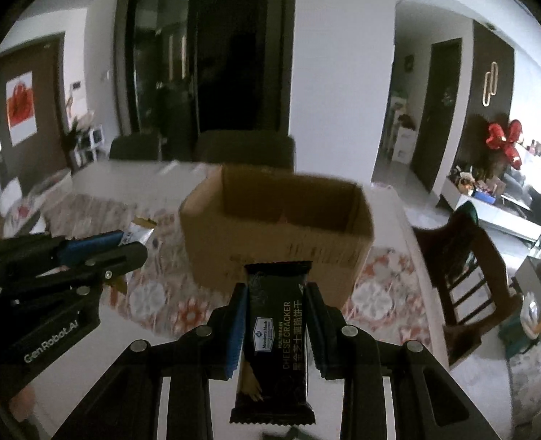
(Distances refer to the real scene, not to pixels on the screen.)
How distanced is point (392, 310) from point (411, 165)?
3.463m

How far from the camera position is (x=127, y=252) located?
0.111 m

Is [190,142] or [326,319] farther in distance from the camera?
[190,142]

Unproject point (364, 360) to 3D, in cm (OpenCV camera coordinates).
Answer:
(3.1, 4.7, 5.9)

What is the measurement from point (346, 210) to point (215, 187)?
22.1cm

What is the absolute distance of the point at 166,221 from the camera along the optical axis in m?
0.489

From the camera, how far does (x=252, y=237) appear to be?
9.73 inches

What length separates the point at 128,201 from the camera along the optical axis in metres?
0.570

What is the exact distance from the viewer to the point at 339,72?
106.9cm

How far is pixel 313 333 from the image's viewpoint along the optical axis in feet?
0.269

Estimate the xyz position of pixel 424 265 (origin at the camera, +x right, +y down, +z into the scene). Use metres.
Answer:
(0.326, 0.094, 0.382)

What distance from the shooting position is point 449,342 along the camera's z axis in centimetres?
27.8

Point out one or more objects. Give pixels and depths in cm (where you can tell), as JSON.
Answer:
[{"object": "wooden chair", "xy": [463, 258], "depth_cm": 44.2}, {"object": "candy packet", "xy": [137, 231]}, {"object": "black cheese cracker packet", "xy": [276, 337], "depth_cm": 9.8}]

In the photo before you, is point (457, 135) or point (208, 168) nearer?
point (208, 168)

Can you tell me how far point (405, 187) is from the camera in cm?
240.0

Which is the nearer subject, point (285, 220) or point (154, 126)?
point (285, 220)

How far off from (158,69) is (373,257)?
1995 mm

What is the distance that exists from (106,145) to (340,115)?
2122mm
